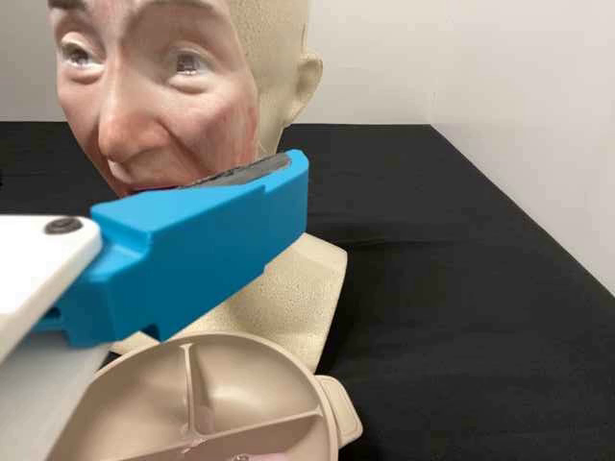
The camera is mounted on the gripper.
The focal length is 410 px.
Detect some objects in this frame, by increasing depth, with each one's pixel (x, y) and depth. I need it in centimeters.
1. mannequin head: [156, 93]; 20.9 cm
2. beige divided plate: [212, 397]; 31.4 cm

